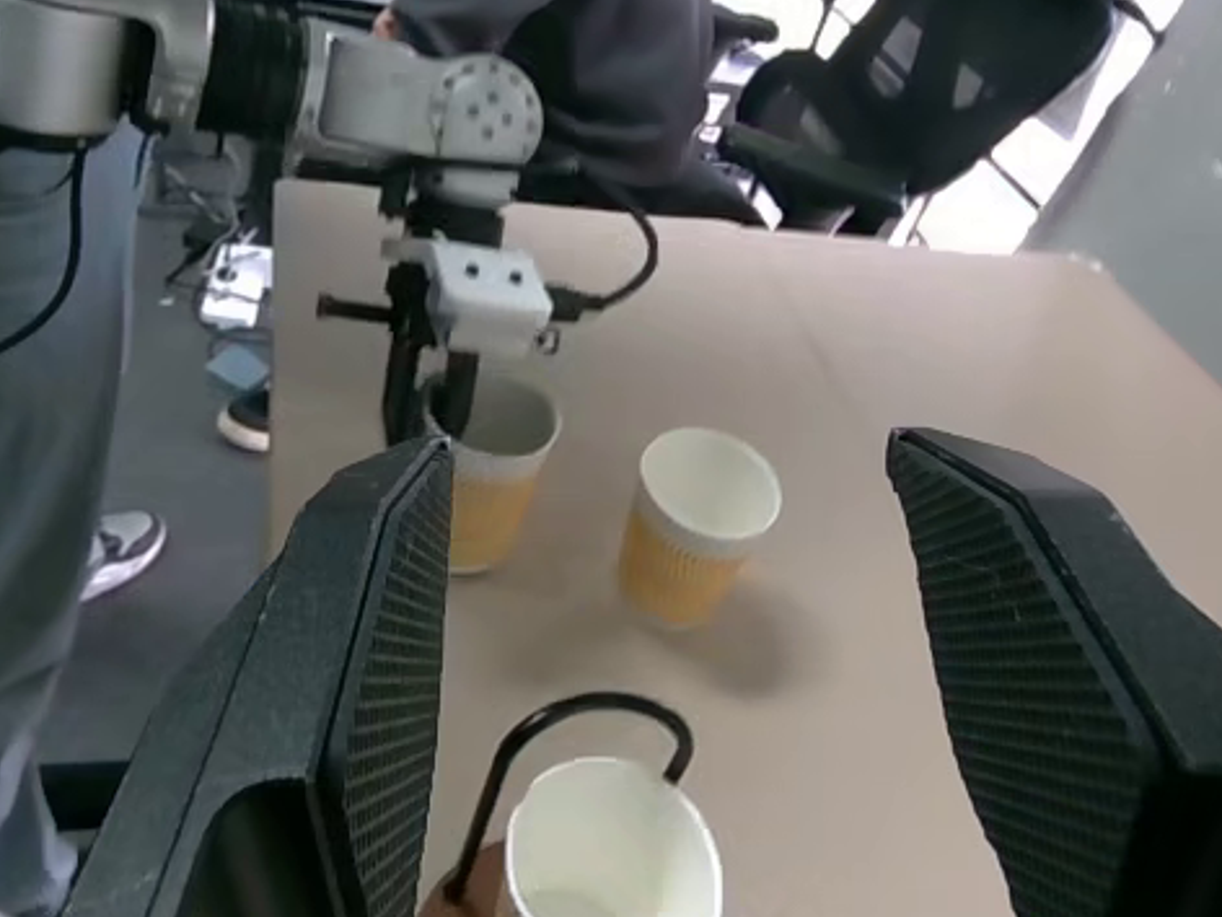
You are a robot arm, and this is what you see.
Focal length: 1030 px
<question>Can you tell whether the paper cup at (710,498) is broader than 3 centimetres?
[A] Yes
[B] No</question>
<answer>[A]</answer>
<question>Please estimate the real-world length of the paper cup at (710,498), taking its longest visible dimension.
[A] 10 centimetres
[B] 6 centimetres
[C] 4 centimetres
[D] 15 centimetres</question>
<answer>[A]</answer>
